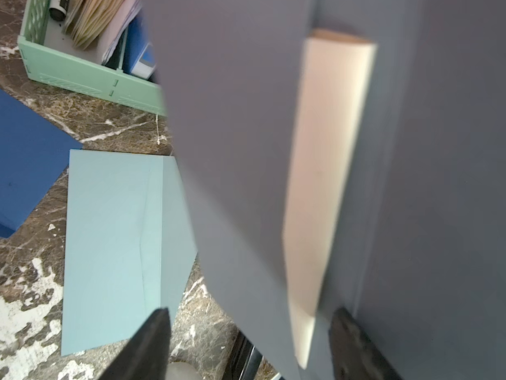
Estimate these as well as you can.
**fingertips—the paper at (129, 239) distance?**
Roughly 310 millimetres.

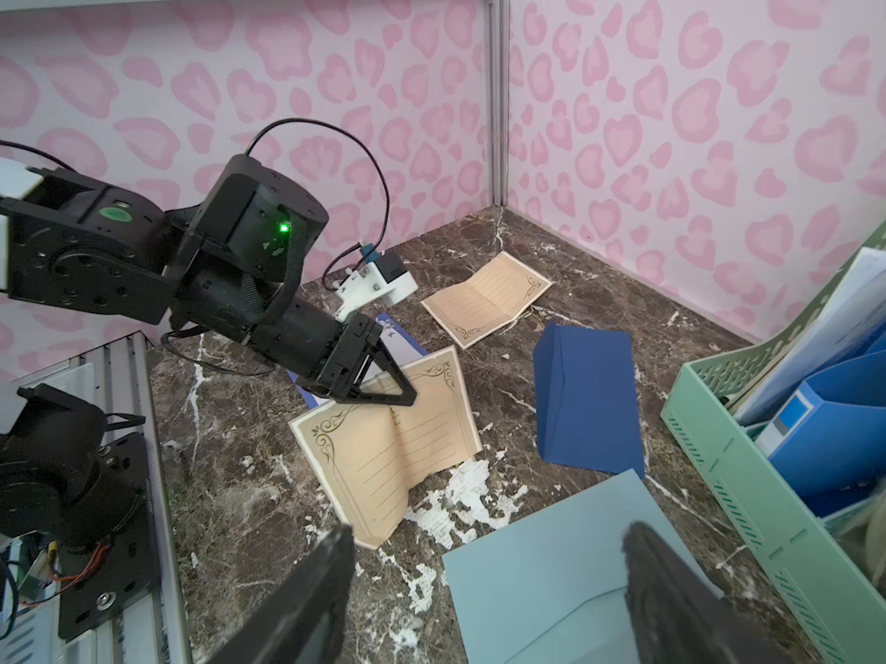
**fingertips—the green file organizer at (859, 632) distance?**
Roughly 352 millimetres.

